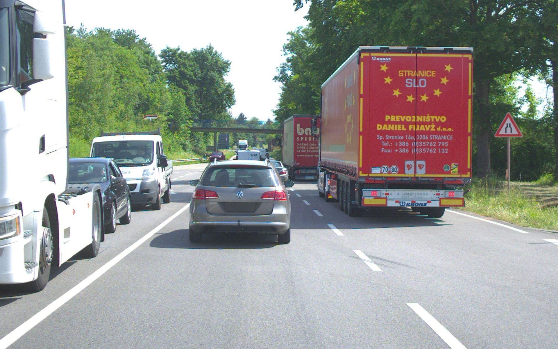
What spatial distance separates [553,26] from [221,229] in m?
24.4

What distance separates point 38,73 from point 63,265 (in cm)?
261

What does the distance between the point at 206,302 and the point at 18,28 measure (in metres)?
4.01

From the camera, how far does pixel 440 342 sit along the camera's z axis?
833cm

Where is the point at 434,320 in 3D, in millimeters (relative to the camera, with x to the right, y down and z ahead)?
(1502, 1411, 9500)

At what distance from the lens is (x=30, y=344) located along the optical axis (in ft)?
26.2

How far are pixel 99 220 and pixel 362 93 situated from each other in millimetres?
11085

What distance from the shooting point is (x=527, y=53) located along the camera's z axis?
38.2 m

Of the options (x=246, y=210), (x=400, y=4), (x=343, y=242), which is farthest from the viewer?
(x=400, y=4)

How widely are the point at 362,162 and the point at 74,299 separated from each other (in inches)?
534

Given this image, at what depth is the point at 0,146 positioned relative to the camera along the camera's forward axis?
961cm

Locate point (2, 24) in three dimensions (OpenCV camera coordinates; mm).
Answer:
(-3183, -1689, 11546)

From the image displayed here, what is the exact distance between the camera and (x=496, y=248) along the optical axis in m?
17.3

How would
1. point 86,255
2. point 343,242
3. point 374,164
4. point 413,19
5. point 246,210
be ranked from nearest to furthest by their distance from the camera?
1. point 86,255
2. point 246,210
3. point 343,242
4. point 374,164
5. point 413,19

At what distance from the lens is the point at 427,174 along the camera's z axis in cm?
2187

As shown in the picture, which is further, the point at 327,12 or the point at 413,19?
the point at 327,12

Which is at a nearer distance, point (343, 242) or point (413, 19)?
point (343, 242)

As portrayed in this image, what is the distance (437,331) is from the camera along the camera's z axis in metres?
8.85

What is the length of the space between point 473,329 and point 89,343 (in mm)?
3489

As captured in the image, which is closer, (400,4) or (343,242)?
(343,242)

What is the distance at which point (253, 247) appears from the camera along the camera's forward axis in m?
16.5

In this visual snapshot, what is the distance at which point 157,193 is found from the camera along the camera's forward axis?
27.3 meters

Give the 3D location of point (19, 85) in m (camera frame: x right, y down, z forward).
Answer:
(-2.54, -0.84, 9.83)
